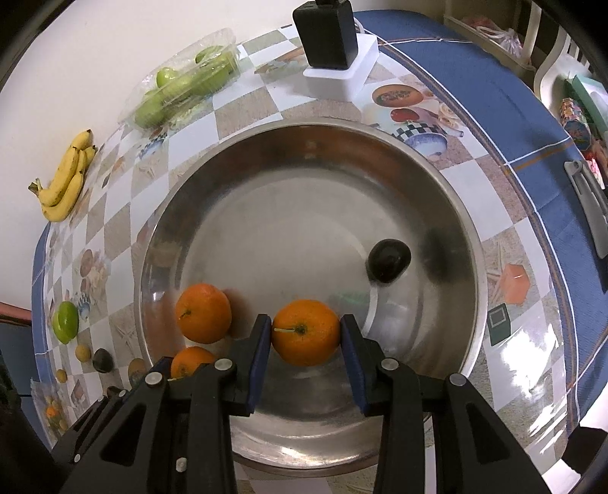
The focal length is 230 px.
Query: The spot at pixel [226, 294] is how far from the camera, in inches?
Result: 6.5 in
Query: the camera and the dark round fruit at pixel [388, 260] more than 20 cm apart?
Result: no
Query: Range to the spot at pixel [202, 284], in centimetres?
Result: 14.5 cm
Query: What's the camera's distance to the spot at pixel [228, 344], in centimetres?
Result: 15.5 cm
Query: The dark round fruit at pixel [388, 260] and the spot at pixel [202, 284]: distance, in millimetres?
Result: 117 mm
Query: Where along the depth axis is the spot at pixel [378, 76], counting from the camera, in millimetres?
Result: 180 mm
